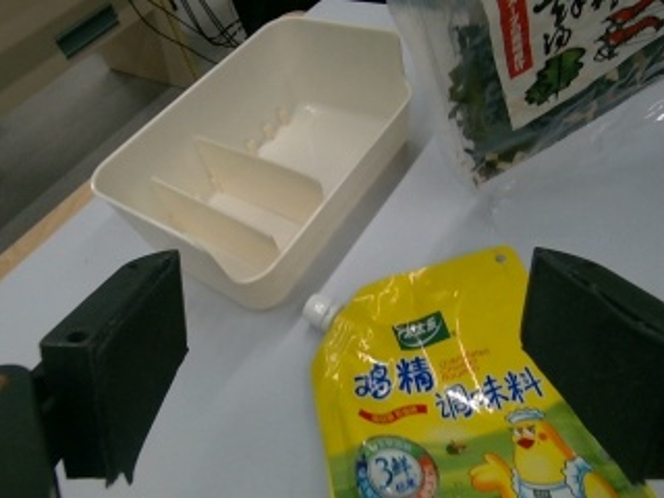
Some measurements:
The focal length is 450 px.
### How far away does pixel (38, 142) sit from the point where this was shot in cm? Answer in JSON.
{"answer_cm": 166.0}

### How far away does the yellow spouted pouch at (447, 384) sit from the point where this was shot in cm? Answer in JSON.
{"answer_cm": 26.3}

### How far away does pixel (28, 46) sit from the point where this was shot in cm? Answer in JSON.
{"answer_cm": 119.4}

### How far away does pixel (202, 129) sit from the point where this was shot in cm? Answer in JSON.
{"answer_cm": 36.7}

